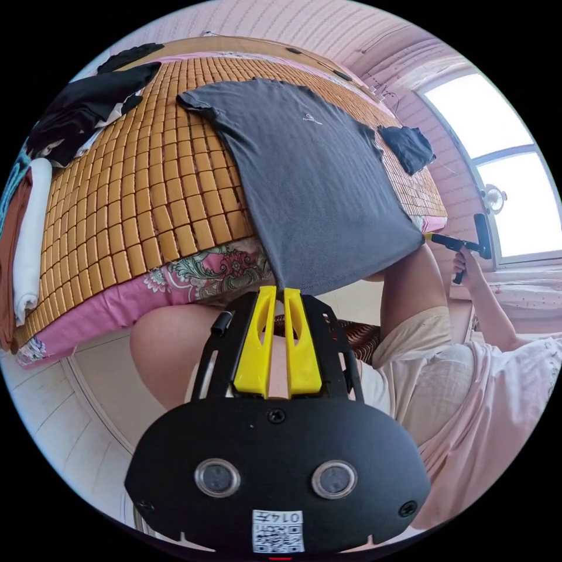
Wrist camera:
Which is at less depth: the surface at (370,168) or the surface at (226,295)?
the surface at (226,295)
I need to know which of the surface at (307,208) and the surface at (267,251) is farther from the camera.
the surface at (307,208)
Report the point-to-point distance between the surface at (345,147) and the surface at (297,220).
36 centimeters
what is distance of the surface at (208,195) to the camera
23 centimeters
